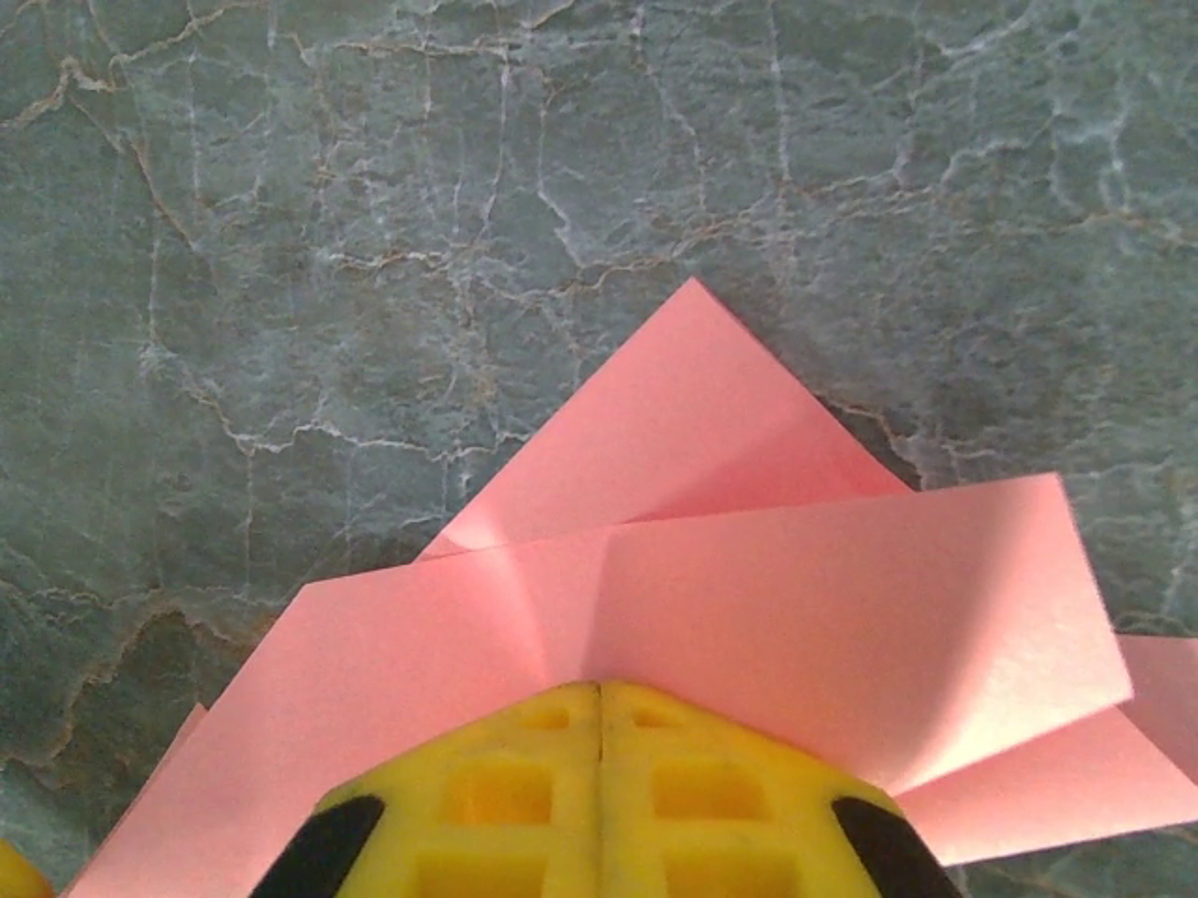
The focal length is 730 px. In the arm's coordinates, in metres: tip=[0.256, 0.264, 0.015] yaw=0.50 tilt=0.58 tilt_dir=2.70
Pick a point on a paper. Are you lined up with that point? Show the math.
Paper: pixel (749, 599)
Spot straight below the gripper: (613, 714)
Offset right in the picture ≈ 0.019 m
Offset up in the picture ≈ 0.019 m
Picture right, in the arm's axes = (cos(yaw), sin(yaw)) = (cos(0.50), sin(0.50)) = (0.878, 0.479)
Picture up, in the arm's axes = (-sin(yaw), cos(yaw)) = (-0.479, 0.878)
Move = offset right × picture right + offset up × picture up = 0.019 × (0.878, 0.479) + 0.019 × (-0.479, 0.878) = (0.008, 0.026) m
Target = tip + move = (0.256, 0.264) + (0.008, 0.026) = (0.264, 0.290) m
Distance to move = √(0.008² + 0.026²) = 0.027 m
Lined up (within 0.02 m)? 0.027 ≥ 0.02, so no
